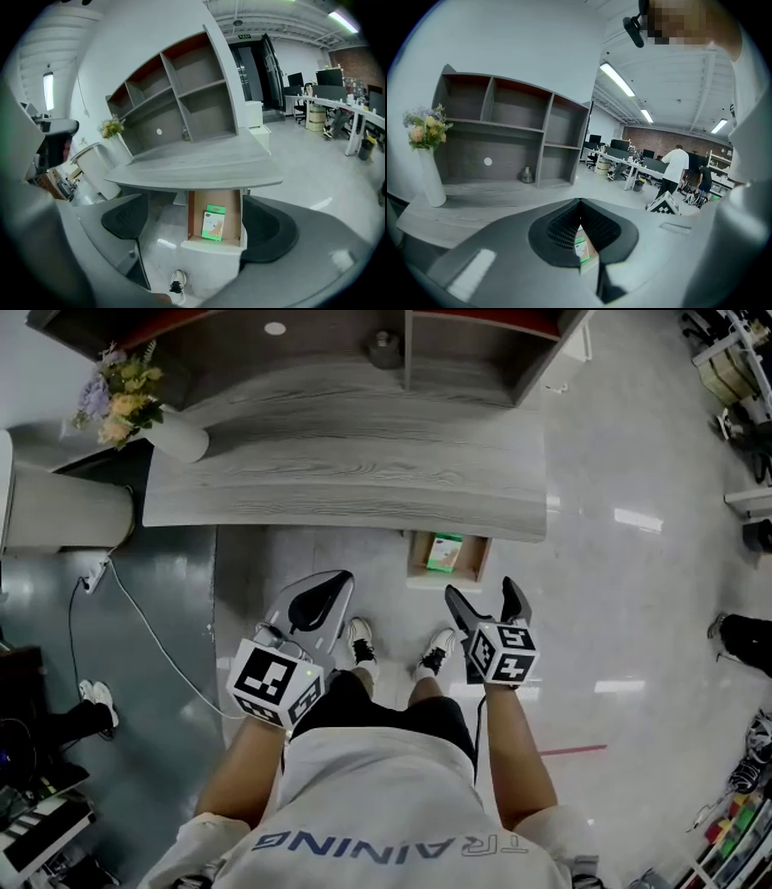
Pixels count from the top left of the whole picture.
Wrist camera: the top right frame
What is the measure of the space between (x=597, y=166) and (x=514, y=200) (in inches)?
113.90

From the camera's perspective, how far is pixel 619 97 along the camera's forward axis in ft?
8.657

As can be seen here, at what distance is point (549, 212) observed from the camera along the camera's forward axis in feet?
0.233

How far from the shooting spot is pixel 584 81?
59.7 centimetres

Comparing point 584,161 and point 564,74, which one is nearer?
point 564,74

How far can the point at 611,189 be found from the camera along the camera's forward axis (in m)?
2.130

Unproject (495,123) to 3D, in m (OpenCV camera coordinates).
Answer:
(-0.352, -0.129, 0.297)

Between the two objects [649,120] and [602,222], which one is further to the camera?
[649,120]

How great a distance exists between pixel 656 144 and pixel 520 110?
5.151 metres

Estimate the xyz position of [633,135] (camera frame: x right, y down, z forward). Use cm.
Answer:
(299.5, -99.2, 445.4)

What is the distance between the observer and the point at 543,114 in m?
0.511

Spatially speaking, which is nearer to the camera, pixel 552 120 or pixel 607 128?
pixel 552 120

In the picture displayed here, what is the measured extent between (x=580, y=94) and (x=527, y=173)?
66.7 cm

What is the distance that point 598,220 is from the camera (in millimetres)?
75

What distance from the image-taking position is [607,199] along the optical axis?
1.696 metres

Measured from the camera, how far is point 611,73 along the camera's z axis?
4.209 feet

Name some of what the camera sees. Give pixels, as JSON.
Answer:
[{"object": "box", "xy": [580, 250]}]

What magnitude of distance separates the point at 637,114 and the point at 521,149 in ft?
14.972
